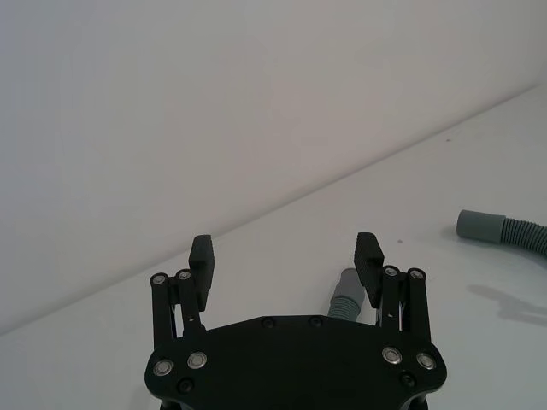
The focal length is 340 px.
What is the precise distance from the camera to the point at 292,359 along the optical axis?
0.313 feet

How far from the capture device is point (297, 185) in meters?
0.493

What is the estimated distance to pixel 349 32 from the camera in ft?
1.404

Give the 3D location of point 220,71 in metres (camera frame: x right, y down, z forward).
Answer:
(-0.060, -0.140, 0.366)

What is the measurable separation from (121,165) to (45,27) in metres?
0.135

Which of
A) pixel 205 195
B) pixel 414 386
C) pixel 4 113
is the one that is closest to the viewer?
pixel 414 386

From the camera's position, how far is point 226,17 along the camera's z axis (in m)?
0.348

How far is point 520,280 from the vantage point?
29.8cm

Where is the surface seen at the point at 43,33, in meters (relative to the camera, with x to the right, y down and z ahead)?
(-0.197, -0.141, 0.283)

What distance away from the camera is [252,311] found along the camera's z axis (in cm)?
33.9

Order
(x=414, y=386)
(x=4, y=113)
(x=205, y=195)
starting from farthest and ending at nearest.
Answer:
(x=205, y=195)
(x=4, y=113)
(x=414, y=386)

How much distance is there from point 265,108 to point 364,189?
18.1 cm

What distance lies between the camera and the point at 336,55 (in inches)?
17.20

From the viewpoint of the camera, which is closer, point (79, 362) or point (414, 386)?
point (414, 386)

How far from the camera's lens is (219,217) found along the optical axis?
44.0 centimetres

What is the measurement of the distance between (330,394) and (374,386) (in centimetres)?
1.2

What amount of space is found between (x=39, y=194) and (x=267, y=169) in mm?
258

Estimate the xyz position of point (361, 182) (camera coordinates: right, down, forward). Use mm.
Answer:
(127, -26, 493)

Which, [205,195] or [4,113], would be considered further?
[205,195]

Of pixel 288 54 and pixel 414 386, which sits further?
pixel 288 54

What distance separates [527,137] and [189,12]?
48.6cm

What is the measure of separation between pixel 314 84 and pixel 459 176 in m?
0.229

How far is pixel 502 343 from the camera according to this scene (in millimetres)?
254
